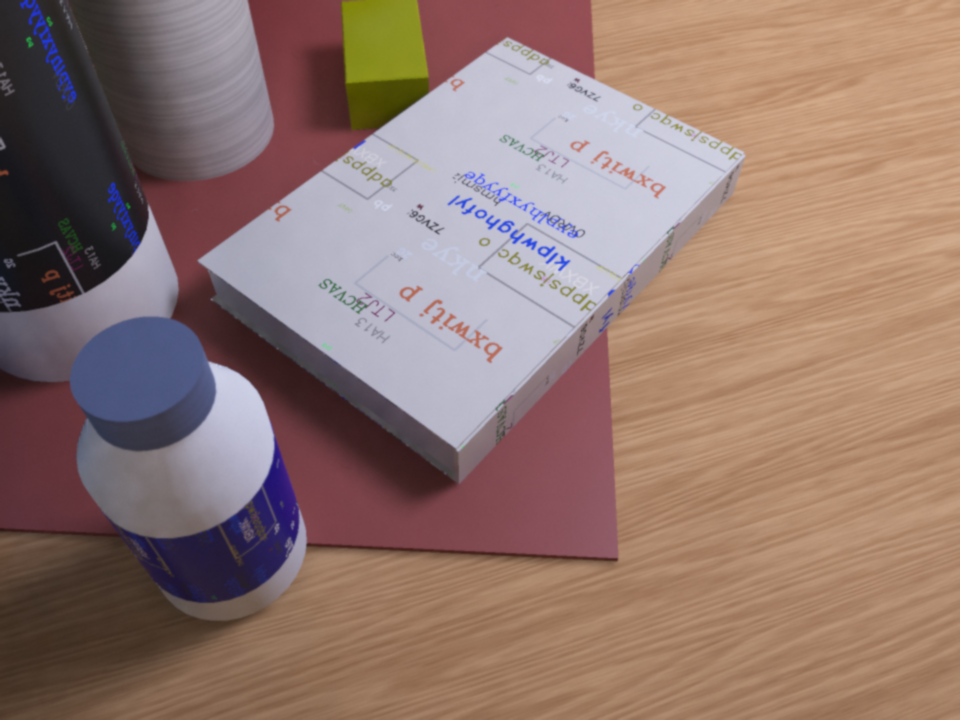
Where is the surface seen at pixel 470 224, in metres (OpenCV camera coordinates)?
(-0.004, -0.052, 0.339)

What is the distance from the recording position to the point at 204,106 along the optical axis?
35.8 cm

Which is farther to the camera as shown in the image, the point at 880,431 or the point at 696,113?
the point at 696,113

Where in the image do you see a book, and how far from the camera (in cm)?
(473, 247), 33.1 cm

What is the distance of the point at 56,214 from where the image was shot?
268 millimetres

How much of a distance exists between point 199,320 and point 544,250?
0.444ft

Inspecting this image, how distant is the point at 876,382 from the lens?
327 mm

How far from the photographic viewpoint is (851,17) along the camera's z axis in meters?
0.469

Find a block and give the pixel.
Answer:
(382,60)

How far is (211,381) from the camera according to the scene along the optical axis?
21.0 cm

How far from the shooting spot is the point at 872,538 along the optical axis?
29.0cm

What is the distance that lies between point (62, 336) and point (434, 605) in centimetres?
15.7

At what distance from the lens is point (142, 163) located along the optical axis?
15.07 inches

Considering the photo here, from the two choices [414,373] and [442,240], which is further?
[442,240]

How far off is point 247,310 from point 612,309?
13.8cm

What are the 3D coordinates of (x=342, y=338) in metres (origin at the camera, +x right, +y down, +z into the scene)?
(-0.048, -0.007, 0.305)

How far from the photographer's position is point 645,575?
281 mm

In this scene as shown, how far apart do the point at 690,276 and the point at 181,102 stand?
0.713 ft

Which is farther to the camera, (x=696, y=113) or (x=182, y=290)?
(x=696, y=113)
